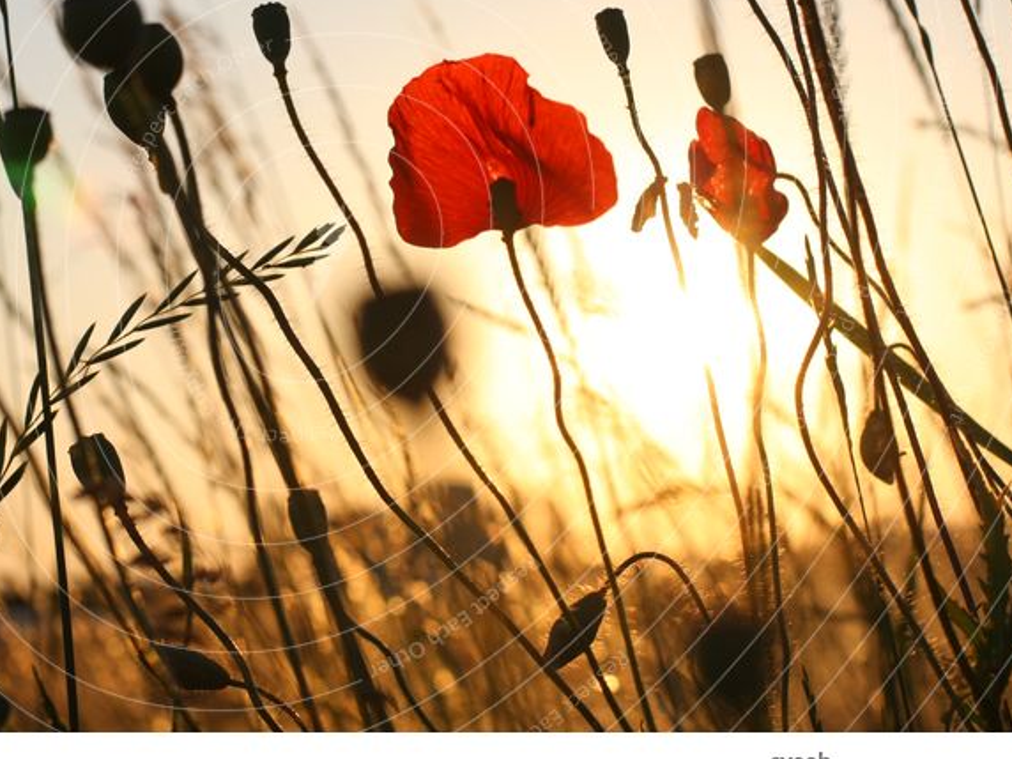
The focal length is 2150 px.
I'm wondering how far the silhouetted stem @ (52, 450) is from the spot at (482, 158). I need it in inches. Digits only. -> 6.0
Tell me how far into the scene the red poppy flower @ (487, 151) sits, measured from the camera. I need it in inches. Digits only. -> 25.0
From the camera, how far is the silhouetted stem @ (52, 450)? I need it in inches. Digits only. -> 24.9
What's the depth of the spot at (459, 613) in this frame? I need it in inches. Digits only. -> 28.3
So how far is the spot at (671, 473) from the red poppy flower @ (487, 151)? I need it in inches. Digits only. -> 4.8
